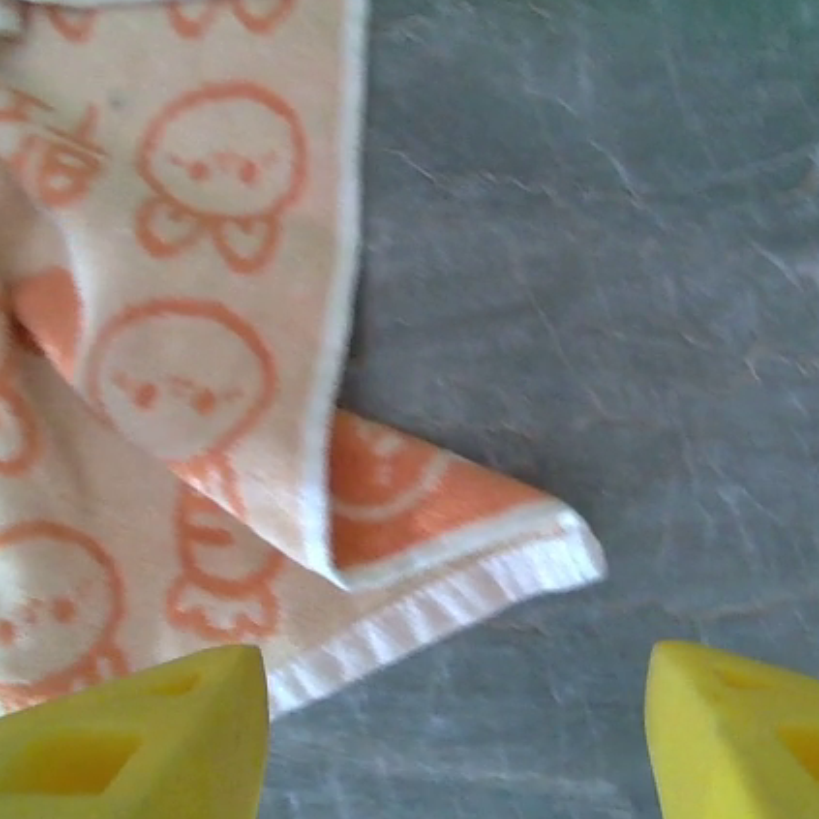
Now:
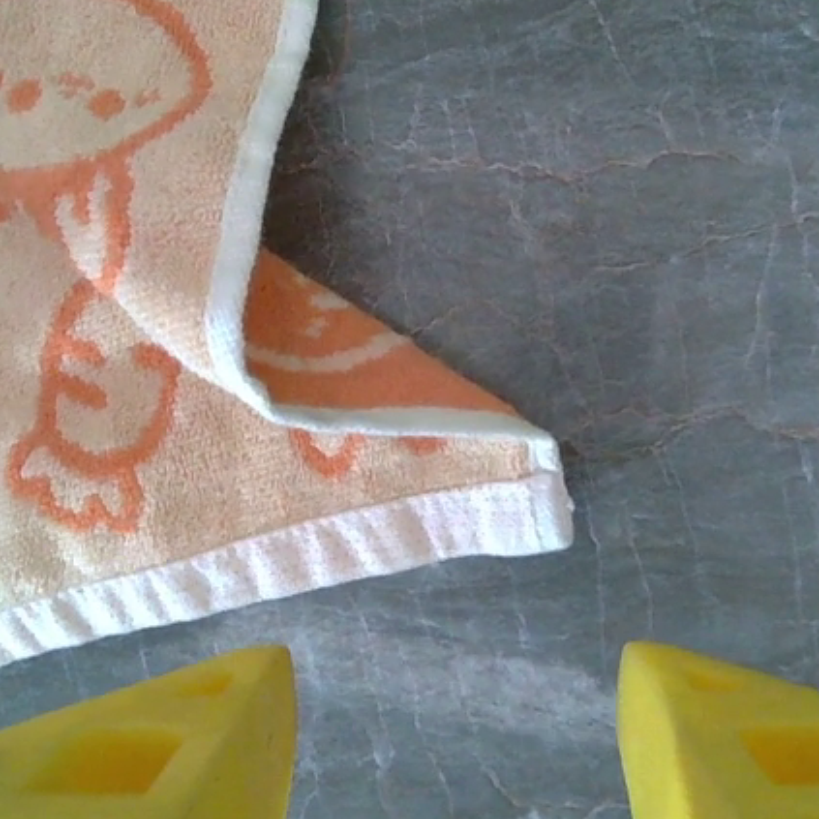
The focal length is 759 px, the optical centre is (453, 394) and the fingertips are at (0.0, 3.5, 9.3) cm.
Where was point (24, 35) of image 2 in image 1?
[146, 351]
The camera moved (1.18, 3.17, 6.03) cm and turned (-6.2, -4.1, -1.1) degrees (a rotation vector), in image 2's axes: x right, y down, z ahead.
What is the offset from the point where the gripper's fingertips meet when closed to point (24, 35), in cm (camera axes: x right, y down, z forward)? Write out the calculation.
Match in image 1: (146, 351)
Lens distortion: small
Without the rotation = (146, 351) rotated by (6.2, 4.1, 1.1) degrees = (206, 265)
Shift in y = 265 - 35 = 230 px
Pixels from centre = 265 - 394 = -129 px
Depth = (focal length × move down - pixels from centre × move ahead) / shift = (759 × 3.17 - (-129) × 6.03) / 230 = (2406.03 - (-777.87)) / 230 = 3183.9 / 230 = 13.8 cm
Right of the camera ≈ -7.9 cm
Down from the camera ≈ -6.7 cm
From the fingertips = (right, down, depth) - fingertips = (-7.9, -6.7, 13.8) - (0.0, 3.5, 9.3) = (-7.9, -10.2, 4.5) cm
Between the fingers? no
